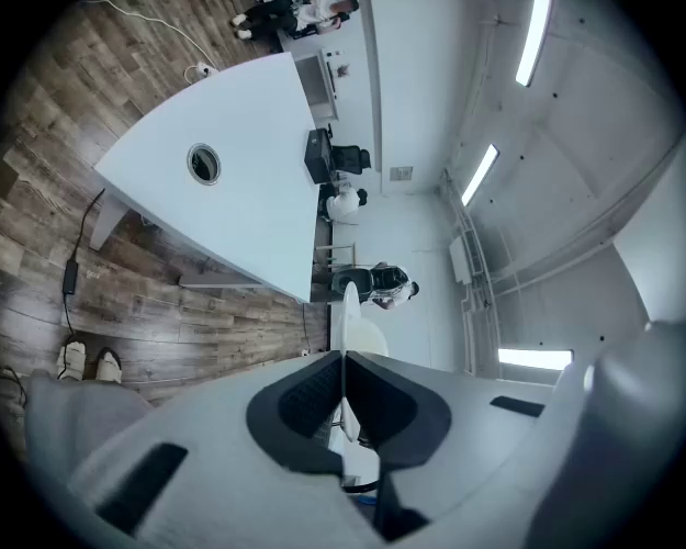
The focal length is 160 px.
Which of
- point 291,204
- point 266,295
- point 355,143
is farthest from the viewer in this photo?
point 355,143

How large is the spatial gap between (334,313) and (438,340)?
1.995 meters

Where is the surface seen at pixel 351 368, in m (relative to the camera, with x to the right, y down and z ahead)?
(0.006, 0.059, 0.096)

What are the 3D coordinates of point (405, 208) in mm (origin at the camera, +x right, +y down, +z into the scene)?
(1429, -1515, 3508)

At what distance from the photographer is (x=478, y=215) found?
2.408 meters

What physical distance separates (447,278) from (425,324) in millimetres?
1014

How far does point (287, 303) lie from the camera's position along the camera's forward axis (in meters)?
1.746

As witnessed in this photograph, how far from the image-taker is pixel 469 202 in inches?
83.43

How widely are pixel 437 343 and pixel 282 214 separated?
3252mm

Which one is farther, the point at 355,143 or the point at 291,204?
the point at 355,143

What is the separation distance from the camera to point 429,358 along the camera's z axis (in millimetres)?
2607

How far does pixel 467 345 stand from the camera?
2.376 meters

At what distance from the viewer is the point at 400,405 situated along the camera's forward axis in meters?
0.061

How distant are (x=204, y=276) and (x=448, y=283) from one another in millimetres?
3537

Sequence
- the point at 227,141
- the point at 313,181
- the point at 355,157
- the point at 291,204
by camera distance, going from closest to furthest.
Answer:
the point at 227,141, the point at 291,204, the point at 313,181, the point at 355,157

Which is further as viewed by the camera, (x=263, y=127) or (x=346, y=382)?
(x=263, y=127)

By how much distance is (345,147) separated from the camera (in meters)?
1.898

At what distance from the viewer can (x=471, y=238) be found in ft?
7.767

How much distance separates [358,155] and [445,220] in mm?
2535

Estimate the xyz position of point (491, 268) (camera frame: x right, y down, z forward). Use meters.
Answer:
(2.475, -0.092, 2.243)

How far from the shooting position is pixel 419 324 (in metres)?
2.803

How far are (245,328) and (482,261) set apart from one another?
317.5 centimetres
